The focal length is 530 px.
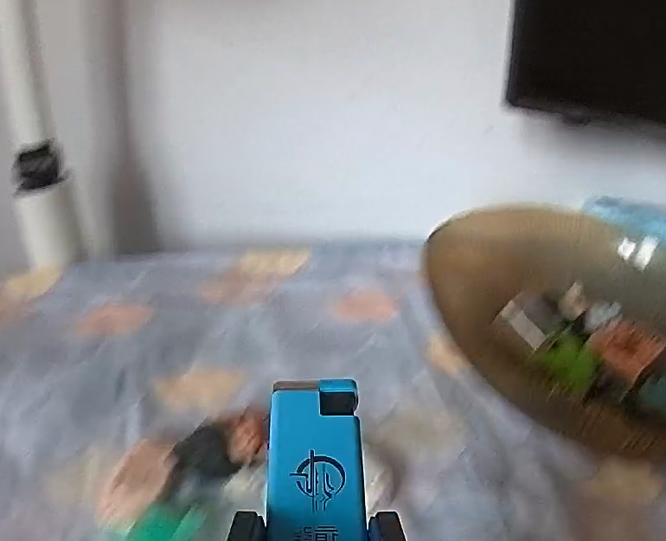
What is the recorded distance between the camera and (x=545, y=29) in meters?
0.331

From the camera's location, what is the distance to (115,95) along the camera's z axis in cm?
39.2

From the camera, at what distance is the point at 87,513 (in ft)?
0.761

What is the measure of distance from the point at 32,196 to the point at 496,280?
347 millimetres

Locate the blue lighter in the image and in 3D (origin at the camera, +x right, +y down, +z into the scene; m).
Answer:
[316,532], at (-0.003, 0.057, 0.106)

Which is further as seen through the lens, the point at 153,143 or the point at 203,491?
the point at 153,143

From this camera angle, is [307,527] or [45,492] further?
[45,492]

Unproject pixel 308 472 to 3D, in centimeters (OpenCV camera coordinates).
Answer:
(-0.6, 4.7, 11.7)

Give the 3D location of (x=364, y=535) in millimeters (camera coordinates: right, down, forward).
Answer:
(7, 57, 105)

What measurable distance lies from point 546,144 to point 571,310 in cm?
20.7

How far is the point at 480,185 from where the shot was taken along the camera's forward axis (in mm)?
496

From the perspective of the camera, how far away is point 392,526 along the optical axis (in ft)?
0.330

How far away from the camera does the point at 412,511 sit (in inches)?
9.52

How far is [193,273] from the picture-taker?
0.394 meters

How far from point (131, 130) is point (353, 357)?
0.259 meters

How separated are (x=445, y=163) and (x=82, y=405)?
366mm

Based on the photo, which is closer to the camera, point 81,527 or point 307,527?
point 307,527

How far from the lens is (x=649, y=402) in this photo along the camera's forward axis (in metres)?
0.300
